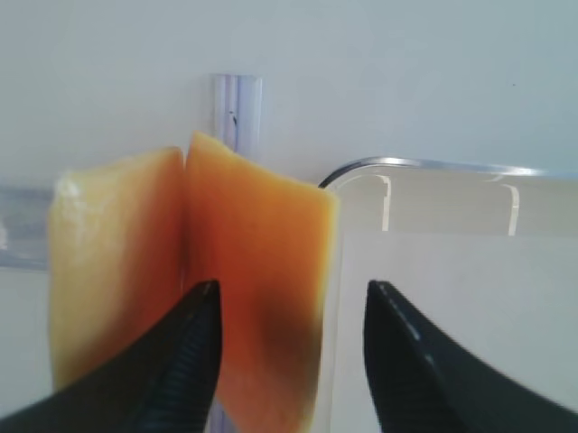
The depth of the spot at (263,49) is 17 cm.
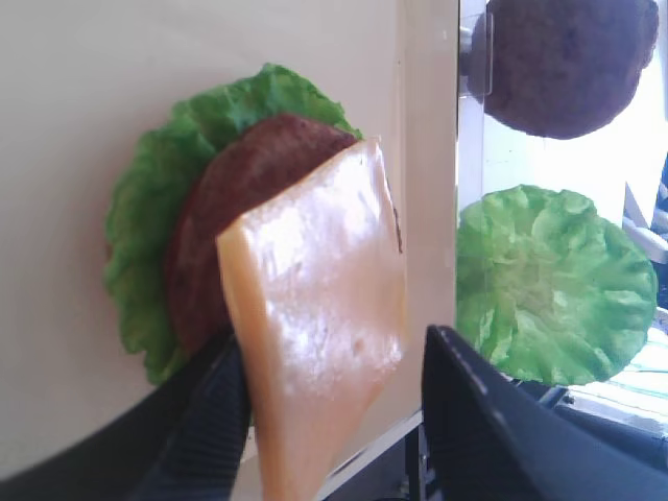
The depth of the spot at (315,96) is 18 cm.
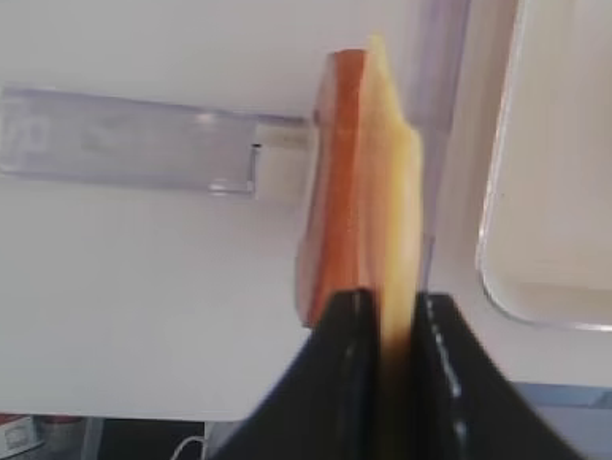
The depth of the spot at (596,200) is 33 cm.
